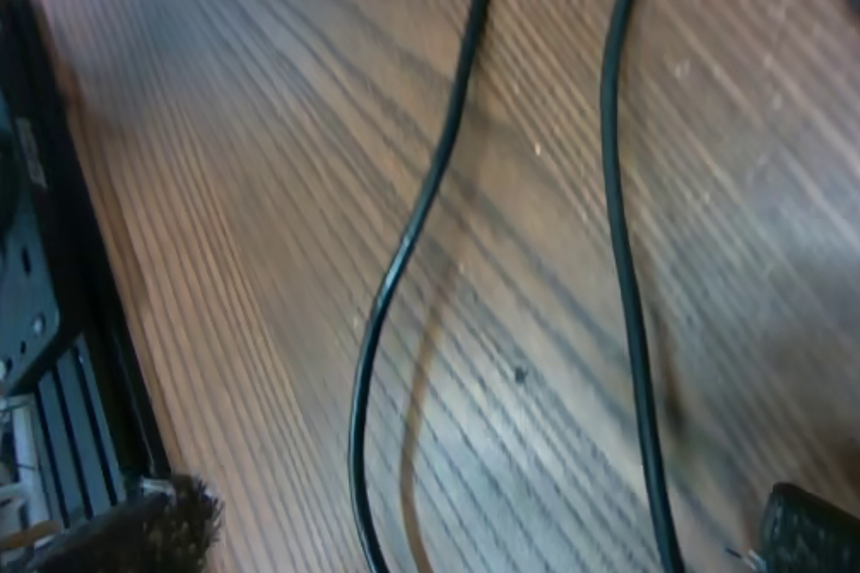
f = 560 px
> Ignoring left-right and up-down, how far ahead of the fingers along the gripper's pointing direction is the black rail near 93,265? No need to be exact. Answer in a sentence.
Projected onto the approach axis, the distance from the fingertips to the black rail near 93,265 comes to 18 cm.
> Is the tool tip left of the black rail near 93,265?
no
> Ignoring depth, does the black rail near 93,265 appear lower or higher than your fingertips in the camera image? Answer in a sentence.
In the camera image, the black rail near 93,265 appears higher than the fingertips.
